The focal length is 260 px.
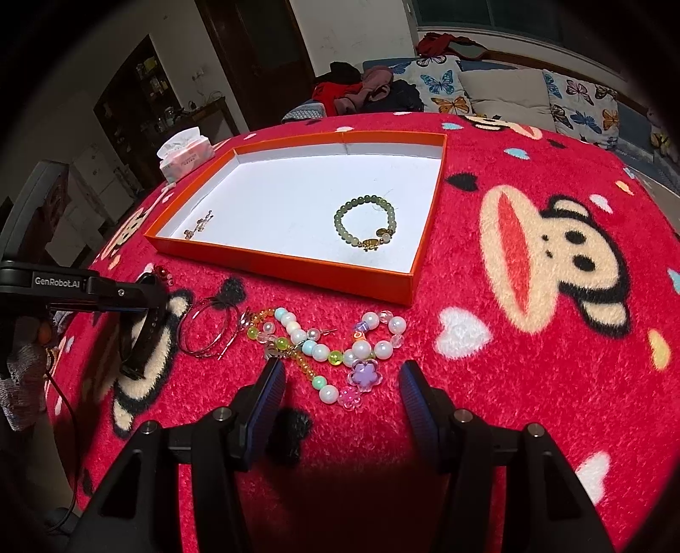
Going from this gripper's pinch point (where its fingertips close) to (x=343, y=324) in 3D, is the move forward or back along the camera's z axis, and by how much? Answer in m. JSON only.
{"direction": "forward", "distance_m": 0.023}

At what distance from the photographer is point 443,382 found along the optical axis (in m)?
0.117

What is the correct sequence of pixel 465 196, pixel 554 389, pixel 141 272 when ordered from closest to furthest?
pixel 554 389, pixel 465 196, pixel 141 272

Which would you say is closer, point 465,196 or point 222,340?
point 222,340

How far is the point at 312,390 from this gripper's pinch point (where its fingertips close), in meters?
0.022

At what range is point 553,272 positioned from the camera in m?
0.132

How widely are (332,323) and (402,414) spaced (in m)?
0.067

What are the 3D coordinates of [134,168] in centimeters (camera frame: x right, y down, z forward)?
(-337.9, -204.7, 289.0)

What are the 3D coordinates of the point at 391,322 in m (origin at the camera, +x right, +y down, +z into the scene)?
(0.027, 0.015, 0.138)

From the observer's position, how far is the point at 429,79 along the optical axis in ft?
3.603

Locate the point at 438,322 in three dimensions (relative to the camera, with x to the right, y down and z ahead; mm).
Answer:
(54, 16, 138)

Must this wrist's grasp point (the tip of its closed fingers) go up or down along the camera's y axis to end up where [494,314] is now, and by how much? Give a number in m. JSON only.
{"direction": "up", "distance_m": 0.025}

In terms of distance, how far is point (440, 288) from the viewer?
151mm

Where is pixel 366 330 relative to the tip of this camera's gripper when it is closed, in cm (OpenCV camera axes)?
(1.3, -1.7, 1.0)

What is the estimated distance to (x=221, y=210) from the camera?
0.269 meters

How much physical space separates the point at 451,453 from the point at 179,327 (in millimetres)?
198

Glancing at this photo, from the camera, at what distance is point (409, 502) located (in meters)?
0.085

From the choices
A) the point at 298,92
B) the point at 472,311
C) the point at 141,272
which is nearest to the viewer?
the point at 472,311

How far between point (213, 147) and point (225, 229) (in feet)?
1.542

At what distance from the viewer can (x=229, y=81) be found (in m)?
1.676

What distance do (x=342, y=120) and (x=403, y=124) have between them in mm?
124

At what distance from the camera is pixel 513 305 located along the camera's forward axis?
13.0 centimetres

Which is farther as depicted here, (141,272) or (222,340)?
(141,272)

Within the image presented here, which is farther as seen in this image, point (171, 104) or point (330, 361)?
point (171, 104)

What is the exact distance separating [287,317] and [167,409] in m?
0.108

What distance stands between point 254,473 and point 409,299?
12.6 cm

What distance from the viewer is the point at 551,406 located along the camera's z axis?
3.54 inches
